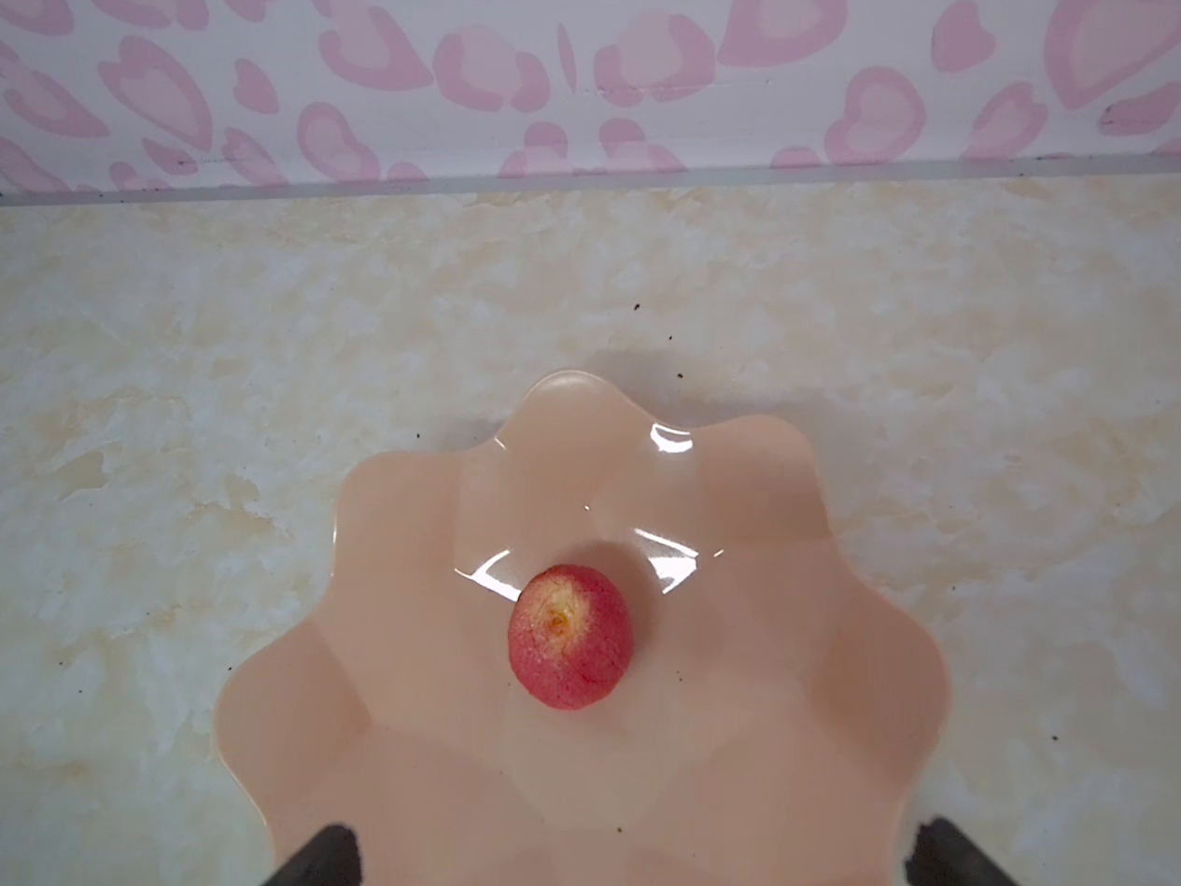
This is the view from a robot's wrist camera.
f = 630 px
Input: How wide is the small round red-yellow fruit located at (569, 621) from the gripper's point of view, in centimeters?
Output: About 4.9cm.
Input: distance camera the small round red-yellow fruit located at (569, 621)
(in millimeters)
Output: Depth: 238mm.
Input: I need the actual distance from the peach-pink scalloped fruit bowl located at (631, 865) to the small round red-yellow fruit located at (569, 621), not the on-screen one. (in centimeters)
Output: Roughly 9.0cm in a straight line.
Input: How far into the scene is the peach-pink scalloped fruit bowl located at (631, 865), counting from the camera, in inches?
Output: Close to 9.4in.
